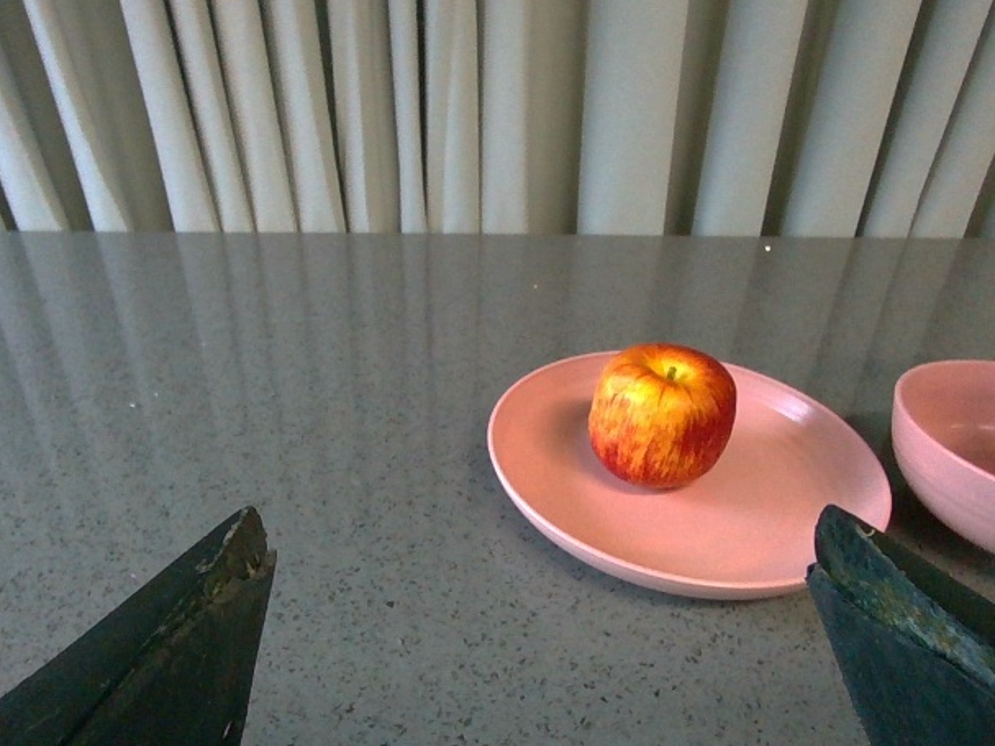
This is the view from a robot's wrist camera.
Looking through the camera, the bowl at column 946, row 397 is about 35.6 centimeters away.
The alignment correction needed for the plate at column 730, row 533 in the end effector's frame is 11.5 centimeters right and 15.0 centimeters down.
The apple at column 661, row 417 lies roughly 21.4 centimeters from the fingertips.
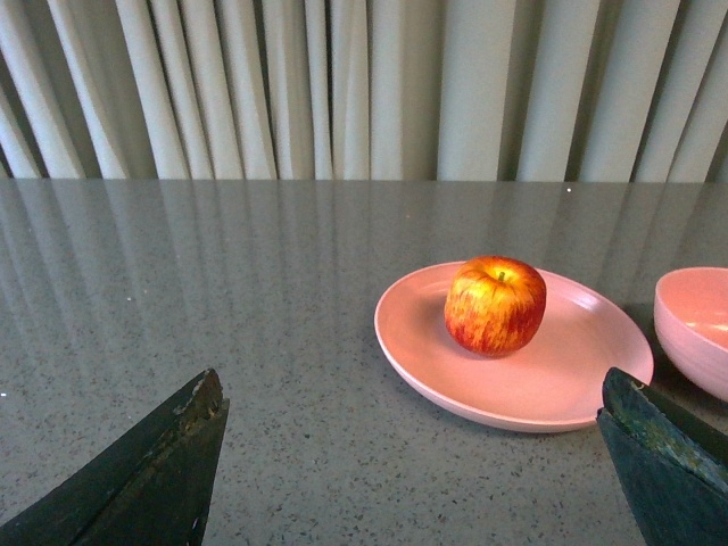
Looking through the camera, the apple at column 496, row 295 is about 30.2 centimeters away.
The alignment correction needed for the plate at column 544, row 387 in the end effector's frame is 11.6 centimeters right and 15.1 centimeters down.
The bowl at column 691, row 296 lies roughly 35.8 centimeters from the fingertips.
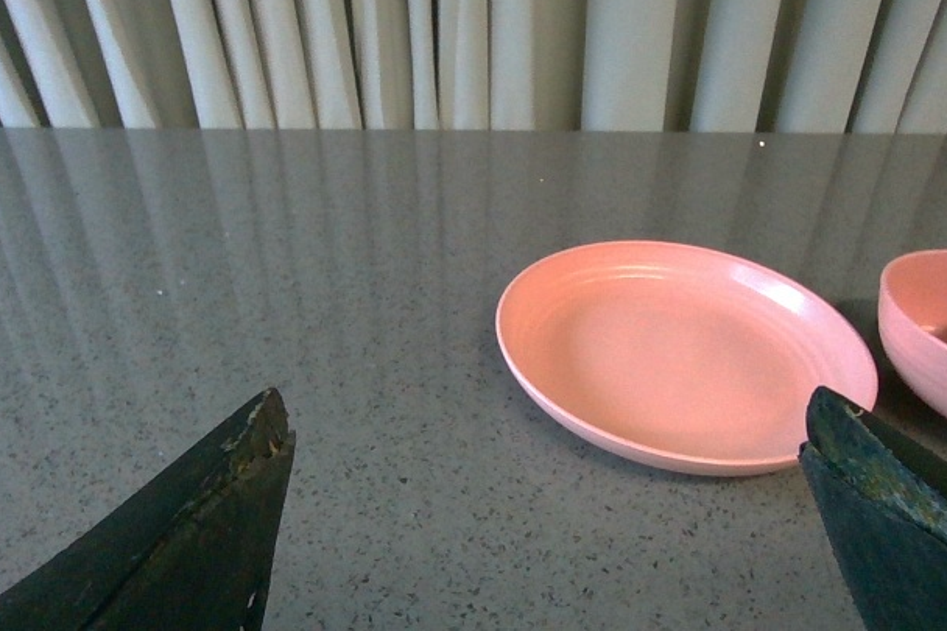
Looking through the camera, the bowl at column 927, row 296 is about 35.7 centimeters away.
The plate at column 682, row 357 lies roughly 27.3 centimeters from the fingertips.
